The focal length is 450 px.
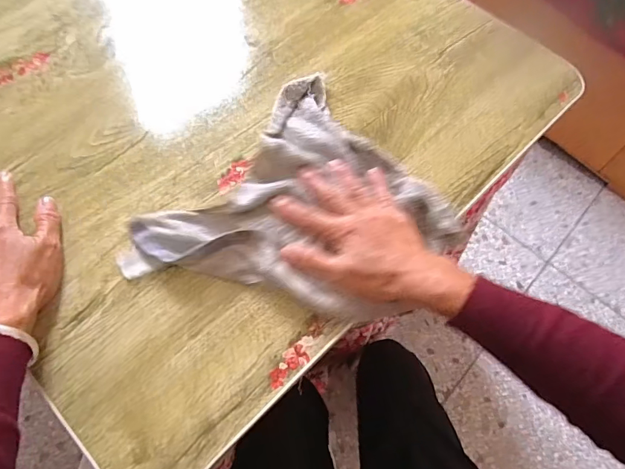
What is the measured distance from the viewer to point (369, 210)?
42.0cm

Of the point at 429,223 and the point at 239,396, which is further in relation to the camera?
the point at 429,223

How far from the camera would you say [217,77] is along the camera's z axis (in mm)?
525

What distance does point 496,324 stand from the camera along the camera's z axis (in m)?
0.336

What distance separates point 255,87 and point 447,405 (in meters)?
0.858

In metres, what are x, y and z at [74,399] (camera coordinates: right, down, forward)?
(-0.184, 0.128, 0.337)

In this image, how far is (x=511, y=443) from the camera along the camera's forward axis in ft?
3.265

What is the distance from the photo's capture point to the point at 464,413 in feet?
3.383

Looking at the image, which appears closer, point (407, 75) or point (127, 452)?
point (127, 452)

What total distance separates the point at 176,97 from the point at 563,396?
468 millimetres

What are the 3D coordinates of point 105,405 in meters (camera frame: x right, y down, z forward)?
(-0.160, 0.133, 0.339)

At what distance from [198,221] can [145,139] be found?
125mm

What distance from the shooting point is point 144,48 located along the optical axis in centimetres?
53.4

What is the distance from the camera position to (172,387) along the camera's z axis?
0.351 m

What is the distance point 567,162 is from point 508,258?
1.410ft

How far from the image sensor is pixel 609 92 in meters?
1.240

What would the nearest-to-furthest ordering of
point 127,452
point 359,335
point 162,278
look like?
point 127,452 < point 162,278 < point 359,335

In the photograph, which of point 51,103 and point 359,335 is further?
point 359,335

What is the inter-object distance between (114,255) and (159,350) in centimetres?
9.9

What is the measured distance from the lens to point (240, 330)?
377mm

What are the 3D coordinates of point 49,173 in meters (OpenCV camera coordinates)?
(-0.260, -0.060, 0.435)

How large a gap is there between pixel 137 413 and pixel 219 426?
0.064 m

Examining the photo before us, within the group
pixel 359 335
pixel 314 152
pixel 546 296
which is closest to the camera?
pixel 314 152
